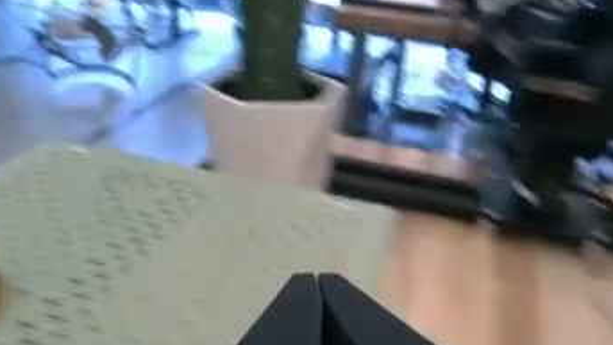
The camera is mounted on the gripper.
Of the two, point column 545, row 272 and point column 235, row 231, which one is farther back? Answer: point column 545, row 272
Is it point column 59, row 27 or point column 394, row 56 that's closer to the camera? Answer: point column 394, row 56
How far away from the viewer does point column 299, row 61 sit? Answer: 1.9ft
